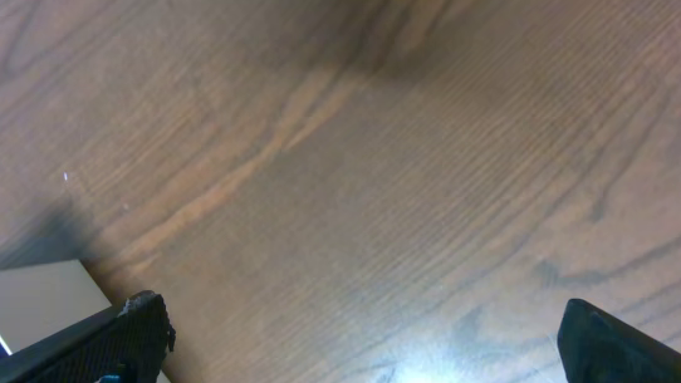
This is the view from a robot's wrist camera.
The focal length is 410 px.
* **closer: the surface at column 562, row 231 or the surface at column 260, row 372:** The surface at column 562, row 231.
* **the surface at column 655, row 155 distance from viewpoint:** 26.3 centimeters.
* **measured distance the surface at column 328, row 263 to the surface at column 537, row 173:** 16.7 centimeters.
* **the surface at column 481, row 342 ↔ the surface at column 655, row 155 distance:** 17.5 centimeters.
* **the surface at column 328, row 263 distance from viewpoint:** 31.7 centimeters.
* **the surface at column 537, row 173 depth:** 28.2 centimeters.
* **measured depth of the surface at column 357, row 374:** 30.8 centimeters.
